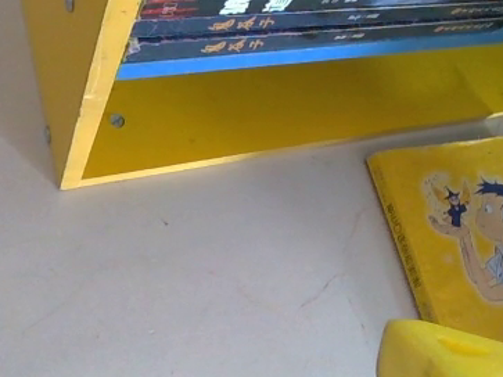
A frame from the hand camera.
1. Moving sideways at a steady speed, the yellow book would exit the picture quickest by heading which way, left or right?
right
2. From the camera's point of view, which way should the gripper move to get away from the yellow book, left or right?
left
